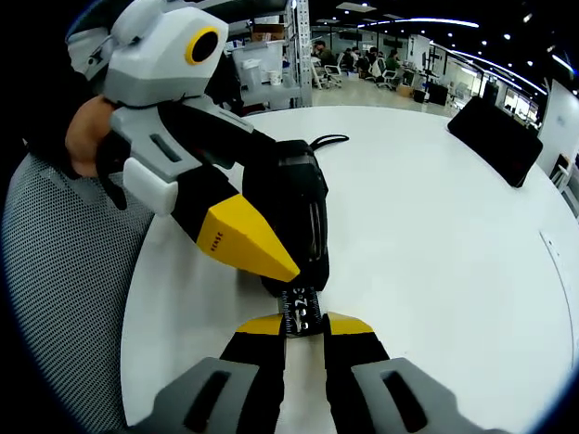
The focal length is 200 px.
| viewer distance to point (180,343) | 11 centimetres |
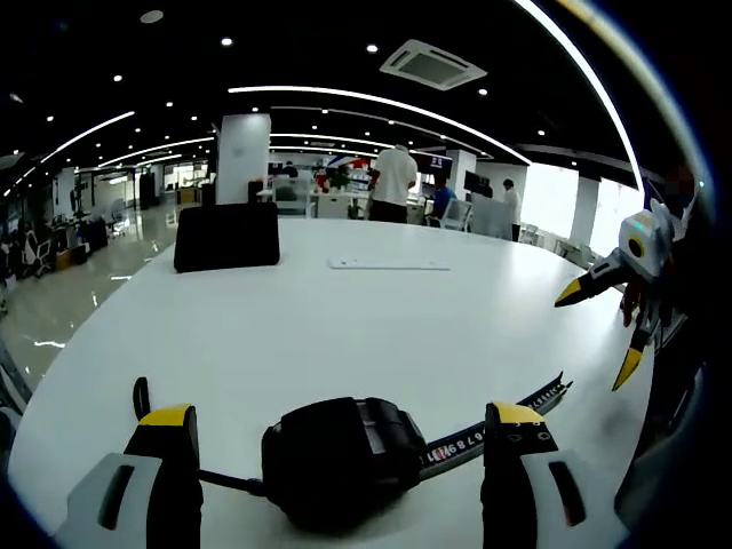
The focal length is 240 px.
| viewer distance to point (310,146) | 541 centimetres |
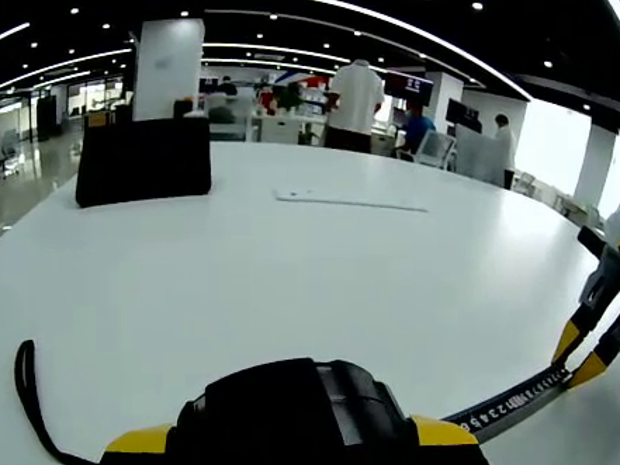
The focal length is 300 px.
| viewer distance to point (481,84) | 567 centimetres |
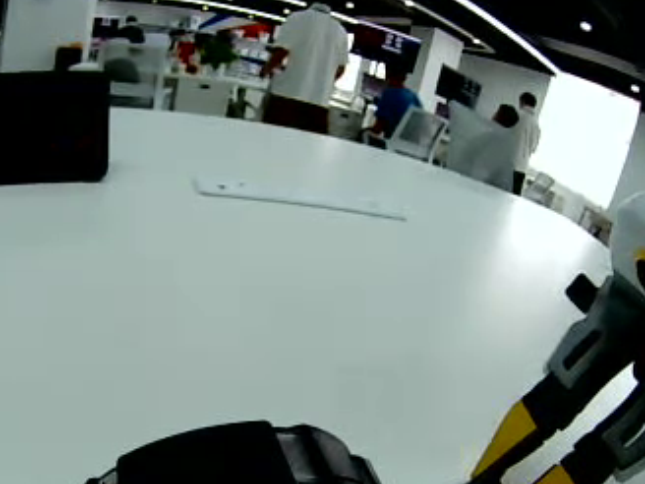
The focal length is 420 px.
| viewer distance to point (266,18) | 626 centimetres |
